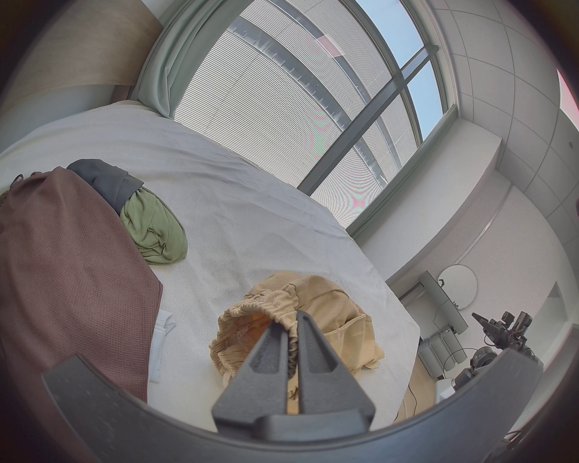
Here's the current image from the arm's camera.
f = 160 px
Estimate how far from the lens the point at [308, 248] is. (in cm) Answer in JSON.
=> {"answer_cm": 57.5}
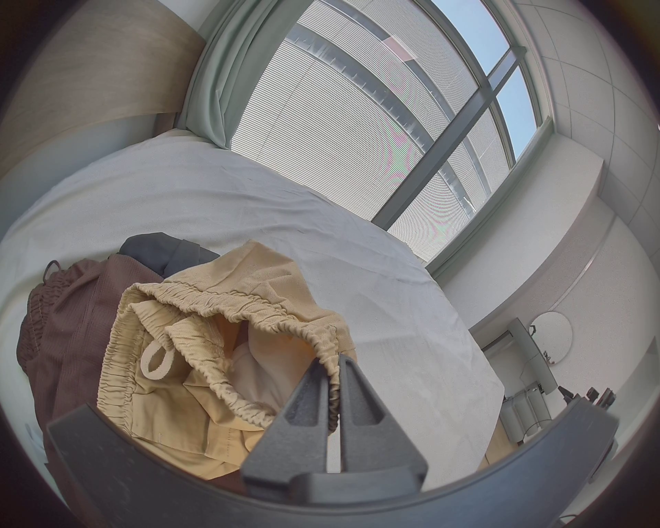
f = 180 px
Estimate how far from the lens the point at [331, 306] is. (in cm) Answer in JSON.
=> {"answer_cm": 39.5}
